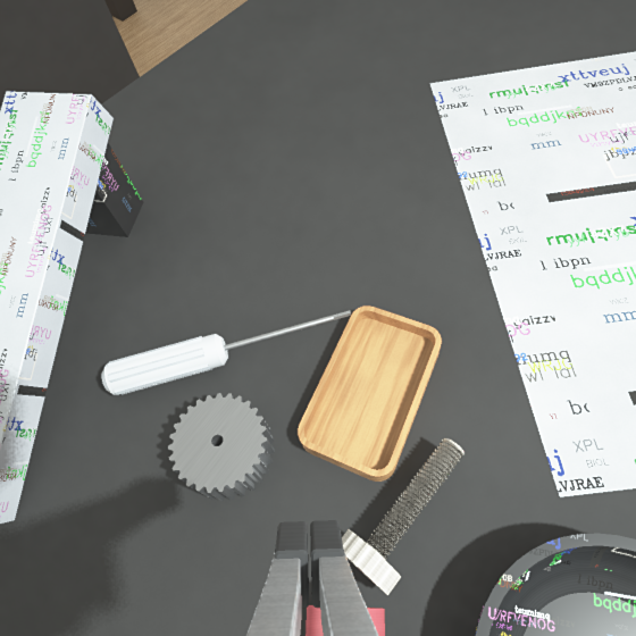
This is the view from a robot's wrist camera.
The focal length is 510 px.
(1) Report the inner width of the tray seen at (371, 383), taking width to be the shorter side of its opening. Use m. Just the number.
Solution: 0.044
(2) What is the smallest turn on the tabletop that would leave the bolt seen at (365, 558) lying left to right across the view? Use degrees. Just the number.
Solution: 49
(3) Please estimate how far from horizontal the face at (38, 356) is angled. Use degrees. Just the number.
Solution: 90
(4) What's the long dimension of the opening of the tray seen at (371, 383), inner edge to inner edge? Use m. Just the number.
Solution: 0.079
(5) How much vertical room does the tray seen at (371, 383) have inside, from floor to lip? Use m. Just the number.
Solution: 0.009
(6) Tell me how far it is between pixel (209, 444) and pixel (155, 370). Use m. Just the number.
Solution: 0.055
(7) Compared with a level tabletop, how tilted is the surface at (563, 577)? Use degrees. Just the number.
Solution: 37
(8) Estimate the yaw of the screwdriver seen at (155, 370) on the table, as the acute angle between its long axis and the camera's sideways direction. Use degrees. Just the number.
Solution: 15
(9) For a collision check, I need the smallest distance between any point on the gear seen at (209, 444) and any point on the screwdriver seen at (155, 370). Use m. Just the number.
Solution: 0.020
